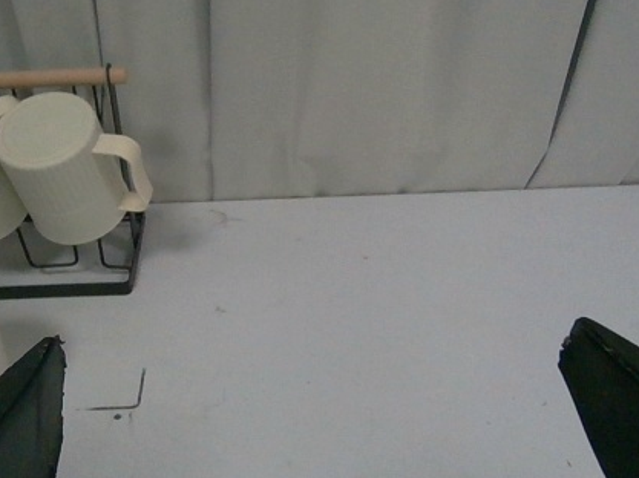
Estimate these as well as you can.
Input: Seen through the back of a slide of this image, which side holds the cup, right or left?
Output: Right.
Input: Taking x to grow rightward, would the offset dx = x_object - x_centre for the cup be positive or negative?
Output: Negative.
